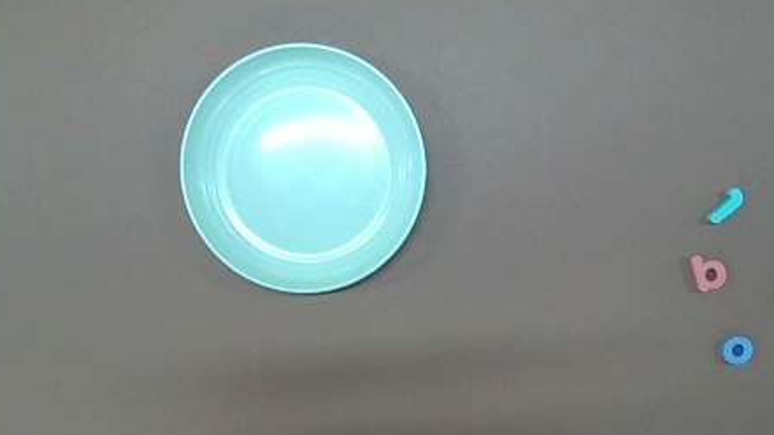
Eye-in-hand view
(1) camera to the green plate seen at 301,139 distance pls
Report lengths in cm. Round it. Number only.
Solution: 56
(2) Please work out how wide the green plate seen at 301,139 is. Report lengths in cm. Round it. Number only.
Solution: 20
